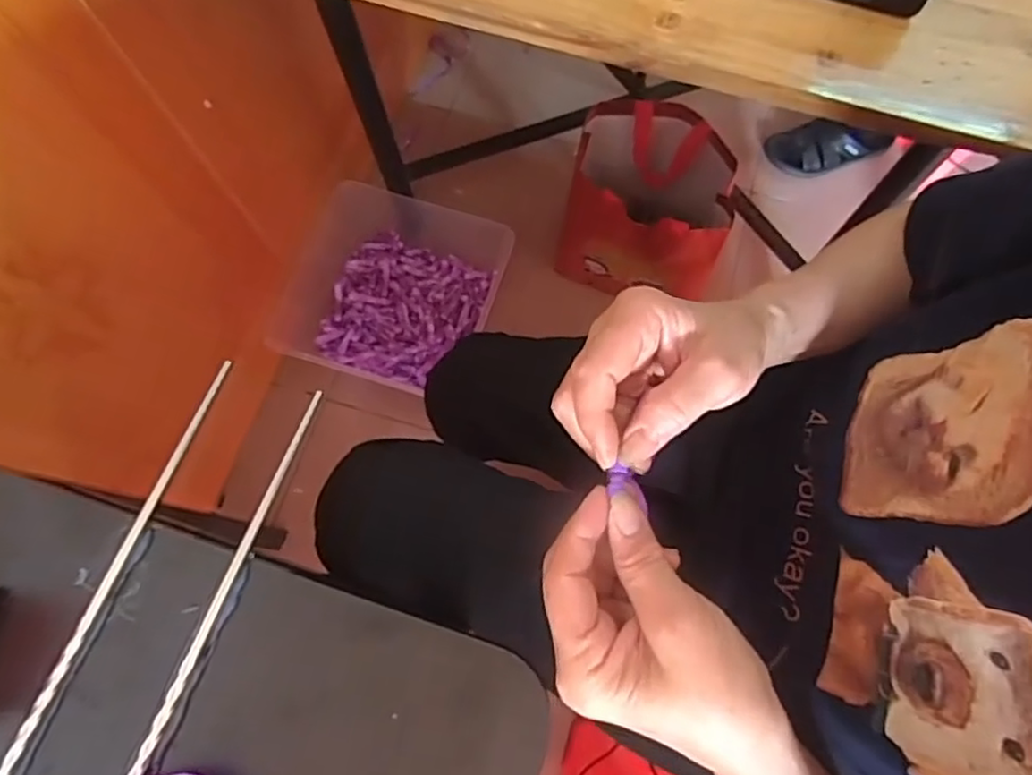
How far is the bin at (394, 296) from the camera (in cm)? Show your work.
Opposite edges: (302, 259), (487, 319)
Physical size ~ 30.9 cm
Size in the image = sqrt((487 - 302)**2 + (319 - 259)**2) = 194 px
Focal length ~ 660 px
Distance from the camera = focal length * physical size / size in the image = 660 * 30.9 / 194 = 105.1 cm
